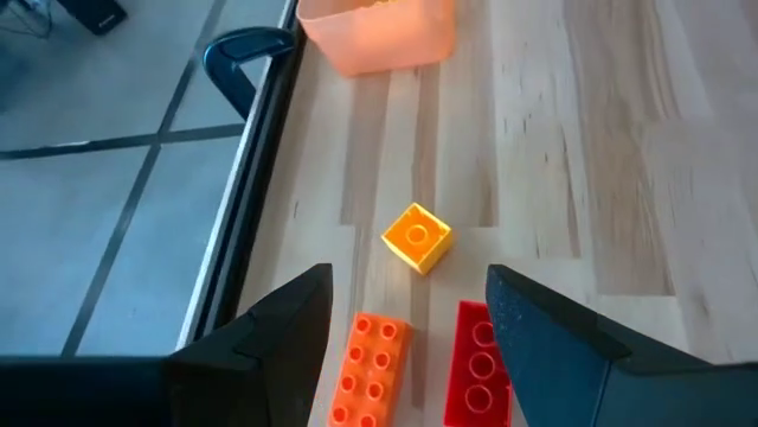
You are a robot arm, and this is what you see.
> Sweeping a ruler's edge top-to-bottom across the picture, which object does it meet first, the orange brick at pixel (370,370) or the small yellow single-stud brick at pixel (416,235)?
the small yellow single-stud brick
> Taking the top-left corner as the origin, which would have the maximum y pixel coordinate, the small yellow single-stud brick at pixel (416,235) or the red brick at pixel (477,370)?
the red brick
